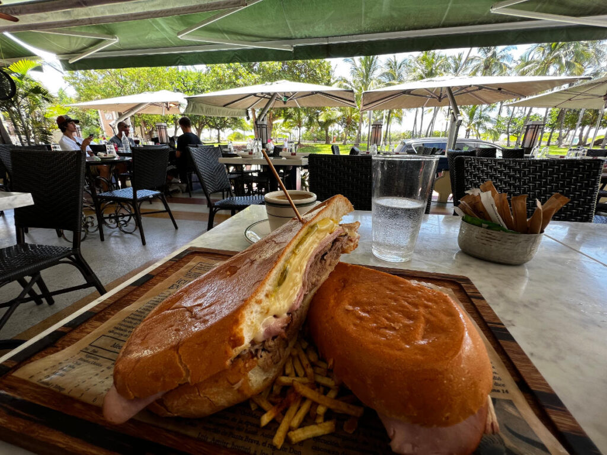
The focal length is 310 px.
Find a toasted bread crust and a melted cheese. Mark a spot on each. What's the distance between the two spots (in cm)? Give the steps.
Toasted bread crust: at (210, 315), depth ≈ 14.3 cm
Melted cheese: at (294, 273), depth ≈ 16.1 cm
Gap across the image ≈ 4.2 cm
Depth gap = 16.1 − 14.3 = 1.8 cm
Distance = √(gap across the image² + depth gap²) = √(4.2² + 1.8²) = 4.6 cm
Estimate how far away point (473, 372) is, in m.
0.127
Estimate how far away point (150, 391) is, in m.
0.132
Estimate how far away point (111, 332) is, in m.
0.178
